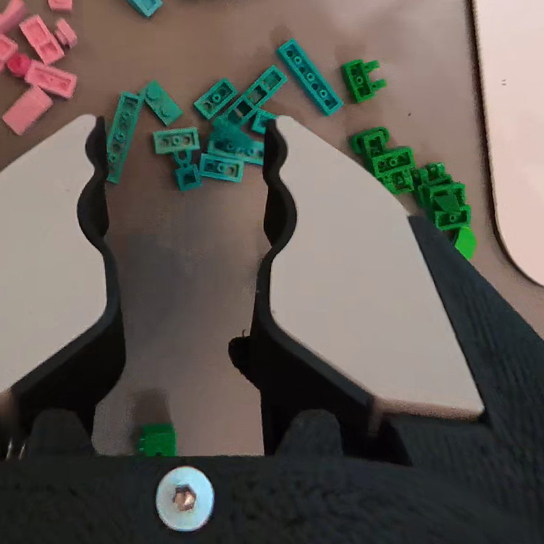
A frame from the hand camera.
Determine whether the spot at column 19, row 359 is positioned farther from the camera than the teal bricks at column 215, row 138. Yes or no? No.
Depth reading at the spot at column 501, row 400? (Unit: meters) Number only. 0.074
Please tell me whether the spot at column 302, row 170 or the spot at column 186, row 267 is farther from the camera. spot at column 186, row 267
